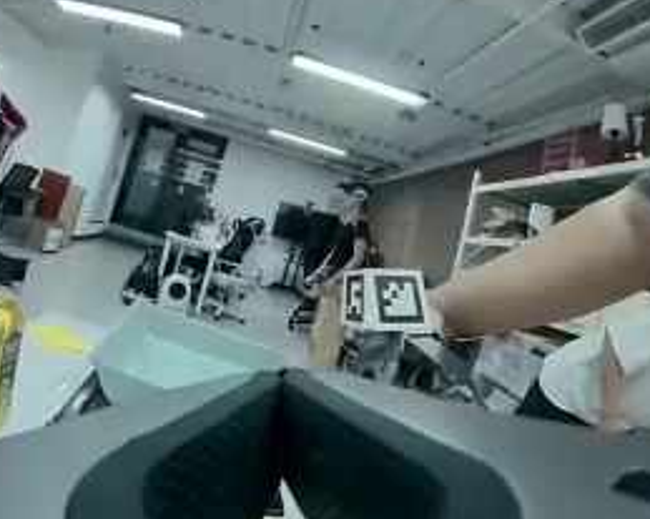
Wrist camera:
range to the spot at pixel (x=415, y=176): 5.71 metres
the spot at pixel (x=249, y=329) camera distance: 4.10 metres
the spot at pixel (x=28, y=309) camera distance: 2.47 metres
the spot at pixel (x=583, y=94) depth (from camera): 2.89 metres
